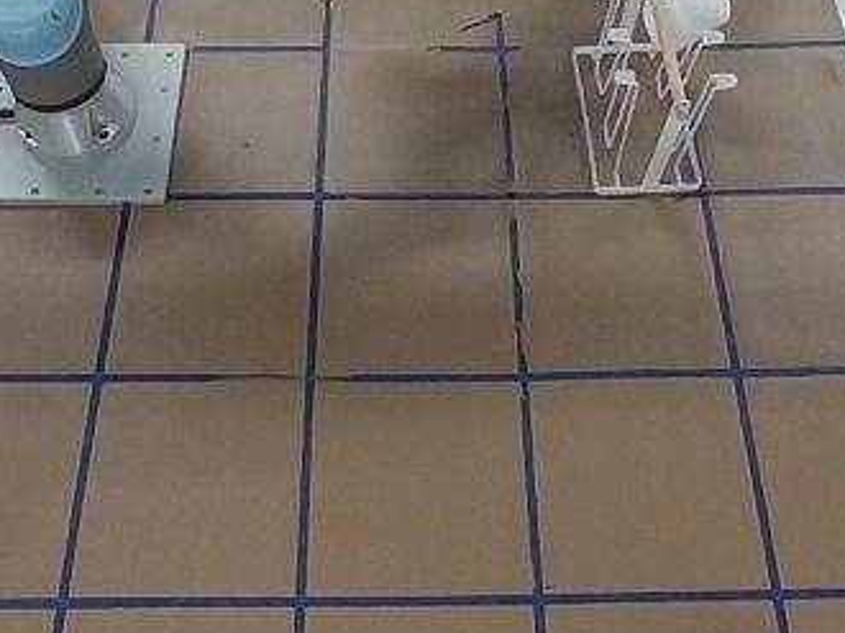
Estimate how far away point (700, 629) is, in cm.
92.8
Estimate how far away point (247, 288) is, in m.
1.117
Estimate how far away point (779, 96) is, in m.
1.248
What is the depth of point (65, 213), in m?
1.168
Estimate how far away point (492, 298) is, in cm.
111.2
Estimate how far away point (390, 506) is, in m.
0.991
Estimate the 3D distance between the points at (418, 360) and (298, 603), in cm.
28.8
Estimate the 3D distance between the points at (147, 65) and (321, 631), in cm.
75.5
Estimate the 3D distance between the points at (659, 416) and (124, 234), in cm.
66.5
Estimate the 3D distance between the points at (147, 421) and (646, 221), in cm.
63.0
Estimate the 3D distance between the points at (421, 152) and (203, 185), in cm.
27.9
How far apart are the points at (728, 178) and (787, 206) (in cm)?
7.8
